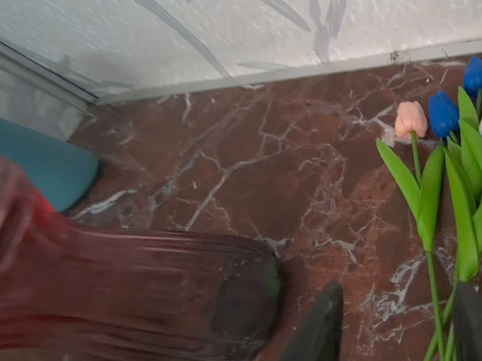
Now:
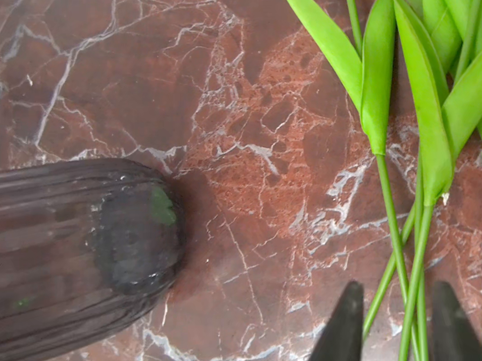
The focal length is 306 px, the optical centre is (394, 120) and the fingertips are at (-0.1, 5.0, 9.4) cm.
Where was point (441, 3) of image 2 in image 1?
[472, 158]
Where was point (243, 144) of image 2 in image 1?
[334, 240]
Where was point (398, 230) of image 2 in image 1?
[440, 313]
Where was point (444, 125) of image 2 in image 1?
[472, 230]
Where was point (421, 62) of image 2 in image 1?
[460, 188]
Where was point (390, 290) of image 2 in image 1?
out of view
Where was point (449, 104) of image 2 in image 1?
[476, 217]
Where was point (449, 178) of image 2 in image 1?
[476, 267]
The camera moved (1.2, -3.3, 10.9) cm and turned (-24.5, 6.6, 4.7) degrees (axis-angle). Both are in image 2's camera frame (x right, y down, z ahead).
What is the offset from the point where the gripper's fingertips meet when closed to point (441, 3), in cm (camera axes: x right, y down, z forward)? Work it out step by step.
Match in image 1: (472, 158)
Lens distortion: small, but non-square pixels can throw off triangulation
Estimated depth ≈ 16.3 cm
Right of the camera ≈ 2.5 cm
Down from the camera ≈ -5.9 cm
From the fingertips = (right, down, depth) - fingertips = (2.5, -5.9, 16.3) - (-0.1, 5.0, 9.4) = (2.6, -10.9, 6.9) cm
Between the fingers? no
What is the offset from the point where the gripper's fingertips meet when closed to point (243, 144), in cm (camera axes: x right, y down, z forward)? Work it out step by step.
Match in image 1: (334, 240)
Lens distortion: small
Corrected for the turn = (334, 240) rotated by (24.5, -6.6, -4.7) degrees = (306, 110)
Disparity in x = 306 - 243 = 63 px
Pixels from centre = 306 - 394 = -88 px
Depth = (focal length · move right - pixels from centre · move ahead) / disparity = (306 · 1.2 - (-88) · 10.9) / 63 = (367.2 - (-959.2)) / 63 = 1326.4 / 63 = 21.1 cm
Right of the camera ≈ -10.4 cm
Down from the camera ≈ 1.5 cm
From the fingertips = (right, down, depth) - fingertips = (-10.4, 1.5, 21.1) - (-0.1, 5.0, 9.4) = (-10.3, -3.5, 11.7) cm
Between the fingers? no
